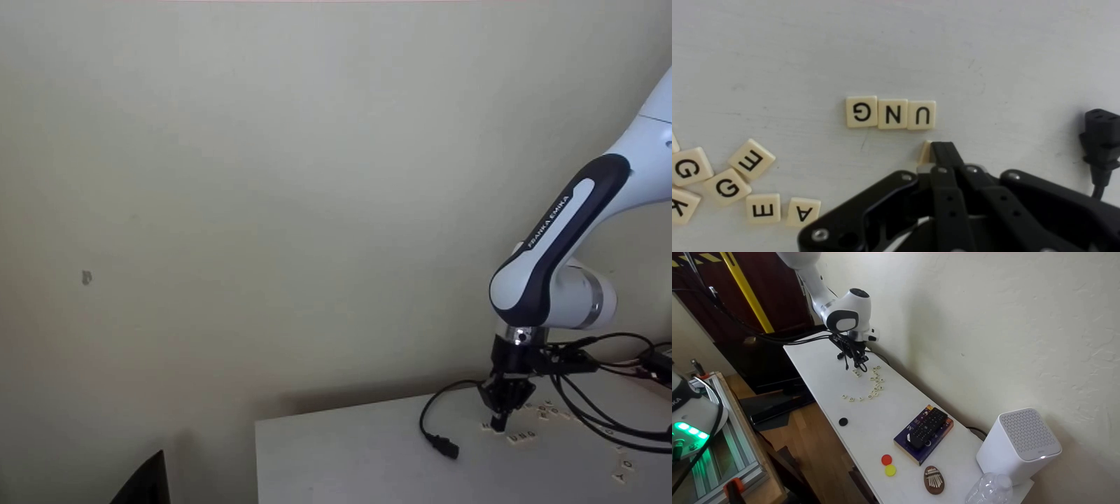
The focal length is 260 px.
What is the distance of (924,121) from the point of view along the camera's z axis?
0.545ft

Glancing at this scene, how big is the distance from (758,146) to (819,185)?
43 mm

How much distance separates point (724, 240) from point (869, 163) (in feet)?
0.336

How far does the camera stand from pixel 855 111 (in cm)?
15.6

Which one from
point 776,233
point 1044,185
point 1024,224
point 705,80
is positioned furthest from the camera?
point 776,233

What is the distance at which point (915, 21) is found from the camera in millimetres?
154

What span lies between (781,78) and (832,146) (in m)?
0.049

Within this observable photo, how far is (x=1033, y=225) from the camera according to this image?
81 millimetres

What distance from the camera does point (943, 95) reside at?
169 millimetres

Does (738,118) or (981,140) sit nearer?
(738,118)

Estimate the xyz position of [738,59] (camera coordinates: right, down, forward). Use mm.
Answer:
(-86, -37, 140)

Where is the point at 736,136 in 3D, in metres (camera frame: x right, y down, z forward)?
(-0.093, 0.005, 0.149)

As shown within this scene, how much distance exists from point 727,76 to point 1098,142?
245mm

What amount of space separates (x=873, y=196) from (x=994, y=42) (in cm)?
12.8

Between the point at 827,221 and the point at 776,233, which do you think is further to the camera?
the point at 776,233

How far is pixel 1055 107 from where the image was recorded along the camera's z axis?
190 millimetres

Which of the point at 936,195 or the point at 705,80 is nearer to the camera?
the point at 936,195

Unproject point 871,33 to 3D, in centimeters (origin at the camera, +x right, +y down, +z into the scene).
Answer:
(-1.5, -5.5, 15.1)

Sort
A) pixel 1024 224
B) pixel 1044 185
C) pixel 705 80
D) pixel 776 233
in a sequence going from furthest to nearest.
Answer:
pixel 776 233
pixel 705 80
pixel 1044 185
pixel 1024 224

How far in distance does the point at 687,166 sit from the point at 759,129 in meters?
0.043

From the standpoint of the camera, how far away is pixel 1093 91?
0.635ft

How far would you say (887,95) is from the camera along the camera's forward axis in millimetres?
161

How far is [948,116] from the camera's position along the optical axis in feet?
0.570
